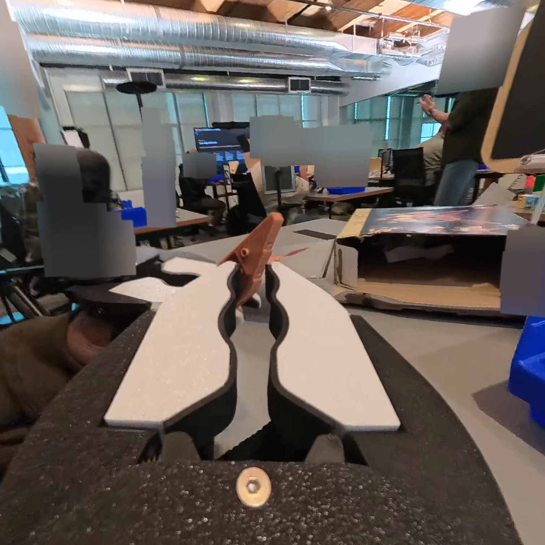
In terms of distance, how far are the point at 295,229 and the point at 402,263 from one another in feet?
1.354

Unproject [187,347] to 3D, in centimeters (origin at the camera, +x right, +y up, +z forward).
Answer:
(-2.4, -2.1, 8.0)

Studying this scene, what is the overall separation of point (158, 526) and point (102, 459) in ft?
0.063

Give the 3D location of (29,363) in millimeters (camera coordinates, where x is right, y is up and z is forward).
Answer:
(-206, -77, 229)

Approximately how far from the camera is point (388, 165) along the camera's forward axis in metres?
4.748

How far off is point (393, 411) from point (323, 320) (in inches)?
1.31

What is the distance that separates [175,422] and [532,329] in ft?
0.777

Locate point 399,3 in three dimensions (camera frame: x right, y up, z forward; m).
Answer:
(1.922, 4.132, 4.814)

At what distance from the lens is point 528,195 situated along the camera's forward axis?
60.54 inches

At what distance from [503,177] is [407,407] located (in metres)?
5.548

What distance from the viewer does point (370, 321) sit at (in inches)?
14.32

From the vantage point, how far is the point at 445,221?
1.622 ft

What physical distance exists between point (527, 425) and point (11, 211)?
7.438ft

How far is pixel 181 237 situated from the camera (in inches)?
167.35

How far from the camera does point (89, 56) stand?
4200mm

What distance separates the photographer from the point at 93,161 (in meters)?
0.200

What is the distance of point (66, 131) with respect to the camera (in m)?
4.148

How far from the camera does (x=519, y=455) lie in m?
0.196
